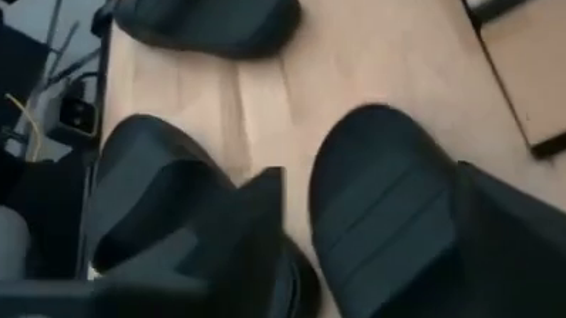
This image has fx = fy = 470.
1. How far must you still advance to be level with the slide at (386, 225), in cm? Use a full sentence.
Only counting the approach direction, the slide at (386, 225) is forward of the fingertip plane by 11.5 centimetres.
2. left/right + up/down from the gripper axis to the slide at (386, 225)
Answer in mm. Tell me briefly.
It's 21 millimetres to the right and 88 millimetres down.
